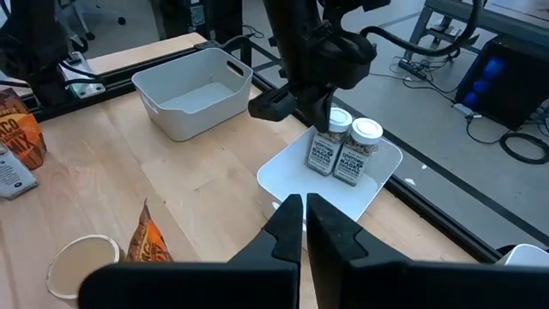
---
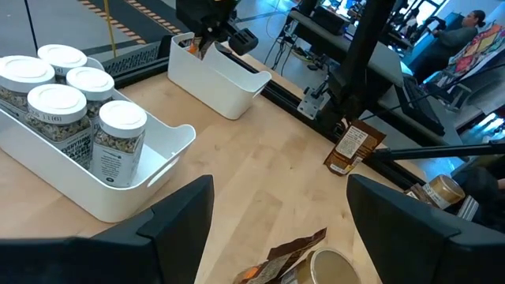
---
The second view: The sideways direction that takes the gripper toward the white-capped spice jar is left.
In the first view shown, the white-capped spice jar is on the right.
